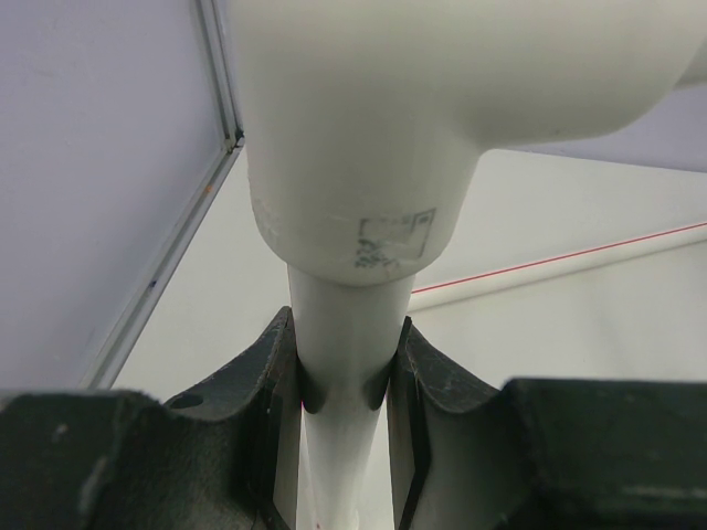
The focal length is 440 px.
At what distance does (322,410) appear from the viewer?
0.125 m

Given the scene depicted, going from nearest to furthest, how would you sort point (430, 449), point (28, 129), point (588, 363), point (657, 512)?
point (657, 512), point (430, 449), point (28, 129), point (588, 363)

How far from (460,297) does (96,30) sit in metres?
0.453

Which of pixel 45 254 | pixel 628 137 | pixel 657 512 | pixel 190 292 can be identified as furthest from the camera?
pixel 628 137

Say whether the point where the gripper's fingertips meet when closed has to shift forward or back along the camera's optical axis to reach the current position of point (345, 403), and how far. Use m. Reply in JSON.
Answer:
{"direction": "back", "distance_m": 0.030}

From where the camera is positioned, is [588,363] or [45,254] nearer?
[45,254]

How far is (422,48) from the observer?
0.167 feet

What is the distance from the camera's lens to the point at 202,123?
25.41 inches

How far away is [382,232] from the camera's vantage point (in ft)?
0.231

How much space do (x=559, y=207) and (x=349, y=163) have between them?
61.0cm

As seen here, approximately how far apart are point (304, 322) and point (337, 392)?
2.6cm

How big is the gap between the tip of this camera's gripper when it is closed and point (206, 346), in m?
0.337

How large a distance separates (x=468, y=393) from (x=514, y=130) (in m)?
0.044

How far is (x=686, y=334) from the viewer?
0.469m

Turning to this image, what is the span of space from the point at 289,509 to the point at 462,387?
0.189 feet

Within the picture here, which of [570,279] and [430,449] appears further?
[570,279]

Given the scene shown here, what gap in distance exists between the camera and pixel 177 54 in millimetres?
551

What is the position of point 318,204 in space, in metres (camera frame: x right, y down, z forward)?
(-0.006, -0.010, 0.068)

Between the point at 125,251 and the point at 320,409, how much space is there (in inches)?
18.31

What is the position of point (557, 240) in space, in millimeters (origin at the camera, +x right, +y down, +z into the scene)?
(261, -35, 556)

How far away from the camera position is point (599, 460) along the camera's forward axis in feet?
0.103

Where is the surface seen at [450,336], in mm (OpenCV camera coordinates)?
(101, 73, 459)

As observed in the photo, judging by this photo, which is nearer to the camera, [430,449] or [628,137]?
[430,449]

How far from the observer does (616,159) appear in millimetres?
675

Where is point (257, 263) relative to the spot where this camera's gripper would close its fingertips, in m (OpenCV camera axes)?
(-0.112, -0.023, 0.368)

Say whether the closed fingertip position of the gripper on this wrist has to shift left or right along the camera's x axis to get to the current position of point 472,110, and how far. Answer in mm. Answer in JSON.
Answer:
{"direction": "right", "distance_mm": 19}

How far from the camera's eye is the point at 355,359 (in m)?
0.103
